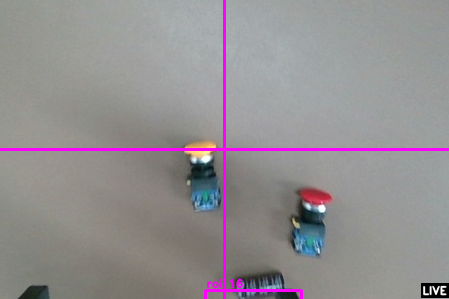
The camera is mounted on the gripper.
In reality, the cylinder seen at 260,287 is 2.9cm wide.
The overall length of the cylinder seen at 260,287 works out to 6.1cm.
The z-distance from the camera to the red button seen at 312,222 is 47.4cm.
